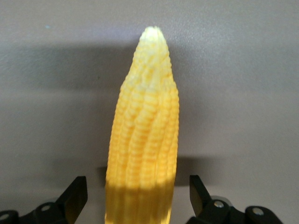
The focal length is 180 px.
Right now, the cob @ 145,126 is 7.6 cm from the gripper tips.
